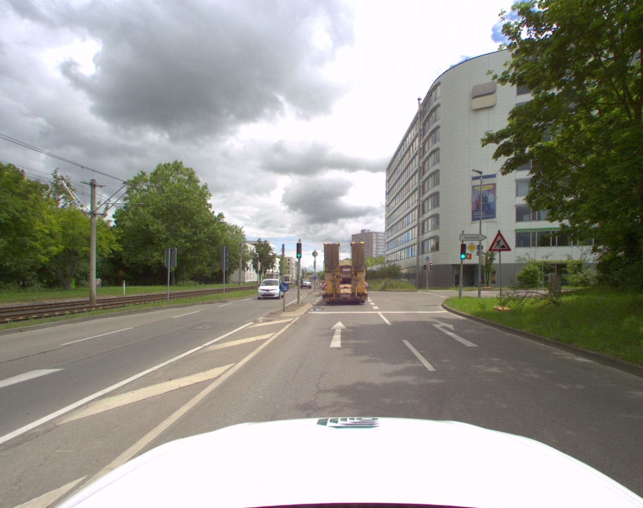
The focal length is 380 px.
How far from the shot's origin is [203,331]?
11.3 m

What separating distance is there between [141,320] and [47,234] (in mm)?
22553

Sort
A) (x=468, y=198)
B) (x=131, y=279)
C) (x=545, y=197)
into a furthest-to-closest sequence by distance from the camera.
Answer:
(x=131, y=279) > (x=468, y=198) > (x=545, y=197)

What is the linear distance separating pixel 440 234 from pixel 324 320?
148 feet

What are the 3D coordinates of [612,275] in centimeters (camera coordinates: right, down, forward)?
(1634, 119, 2004)

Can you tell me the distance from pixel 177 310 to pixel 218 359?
13285 mm

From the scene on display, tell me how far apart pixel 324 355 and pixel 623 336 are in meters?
5.93

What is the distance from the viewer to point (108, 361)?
730 centimetres

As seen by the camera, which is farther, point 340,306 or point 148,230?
point 148,230

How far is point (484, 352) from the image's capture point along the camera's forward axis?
23.6 feet

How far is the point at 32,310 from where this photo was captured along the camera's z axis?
20028mm

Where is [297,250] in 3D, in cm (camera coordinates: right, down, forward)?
(-122, -13, 2020)

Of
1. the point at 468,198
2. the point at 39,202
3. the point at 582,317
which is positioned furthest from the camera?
the point at 468,198

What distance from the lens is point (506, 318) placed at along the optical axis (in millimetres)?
11144

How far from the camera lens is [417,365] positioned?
20.7ft

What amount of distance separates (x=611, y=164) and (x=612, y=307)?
3.99 metres

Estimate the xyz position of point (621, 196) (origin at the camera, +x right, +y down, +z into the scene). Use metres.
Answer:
(7.51, -1.42, 9.05)

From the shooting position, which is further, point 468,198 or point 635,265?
point 468,198

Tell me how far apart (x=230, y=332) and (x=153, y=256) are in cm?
4339

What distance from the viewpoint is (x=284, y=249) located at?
73.8m

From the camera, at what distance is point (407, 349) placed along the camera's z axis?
304 inches

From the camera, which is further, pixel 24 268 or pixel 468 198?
pixel 468 198

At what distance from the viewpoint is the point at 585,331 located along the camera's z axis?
7949 mm
